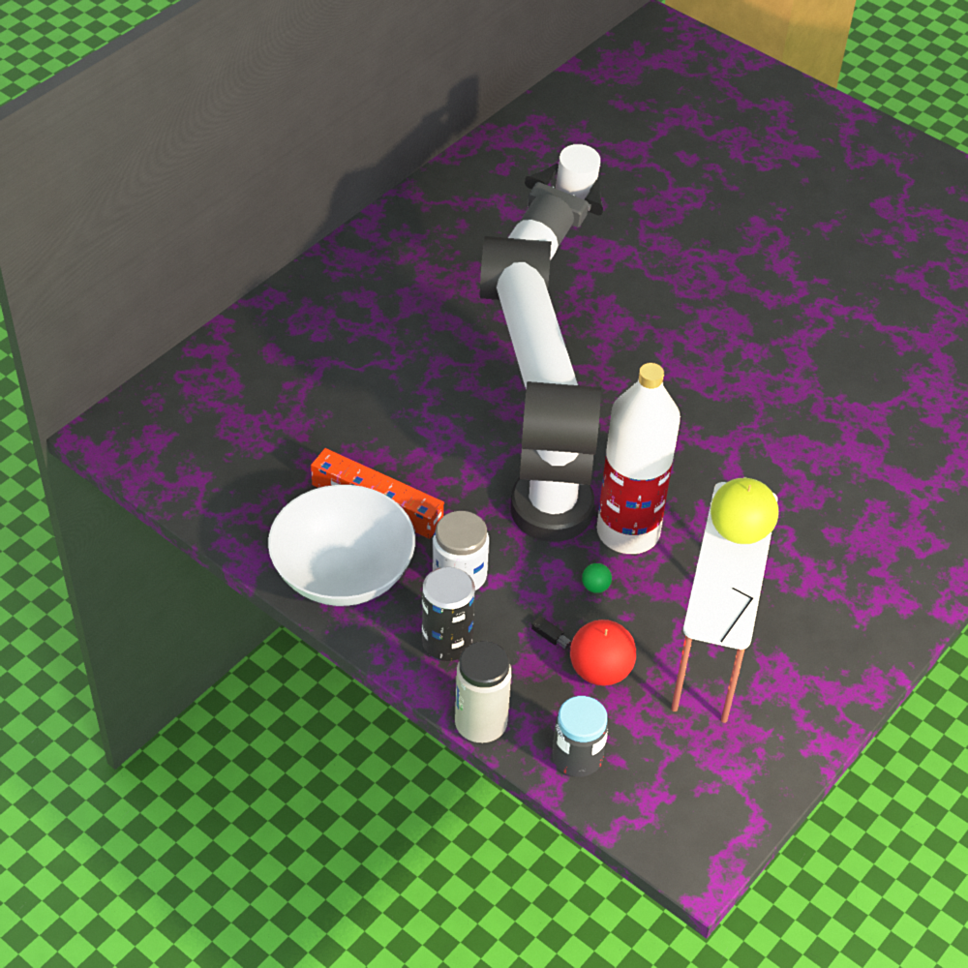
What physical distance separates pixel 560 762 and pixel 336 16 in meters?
1.119

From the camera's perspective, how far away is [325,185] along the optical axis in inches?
110.52

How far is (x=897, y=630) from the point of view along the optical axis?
2413 millimetres

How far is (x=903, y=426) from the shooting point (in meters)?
2.654

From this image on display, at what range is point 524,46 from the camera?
3.060 meters

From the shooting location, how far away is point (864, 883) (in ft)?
10.307

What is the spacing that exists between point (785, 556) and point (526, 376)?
1.464 ft

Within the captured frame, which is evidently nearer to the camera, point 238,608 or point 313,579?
point 313,579

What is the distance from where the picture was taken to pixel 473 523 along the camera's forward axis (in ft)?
7.819

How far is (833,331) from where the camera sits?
2.779 m

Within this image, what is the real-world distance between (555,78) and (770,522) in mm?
1239

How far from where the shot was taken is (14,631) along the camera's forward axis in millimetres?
3428

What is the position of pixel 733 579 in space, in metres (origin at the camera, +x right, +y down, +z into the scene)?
(0.303, 0.116, 2.213)

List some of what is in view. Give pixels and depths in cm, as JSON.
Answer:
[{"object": "bowl", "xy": [342, 544], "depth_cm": 247.1}, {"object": "jar", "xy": [462, 545], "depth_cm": 235.8}]

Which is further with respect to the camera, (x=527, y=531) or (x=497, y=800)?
(x=497, y=800)

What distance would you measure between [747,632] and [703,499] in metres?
0.420

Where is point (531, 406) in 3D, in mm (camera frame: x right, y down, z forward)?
(60, -98, 2285)
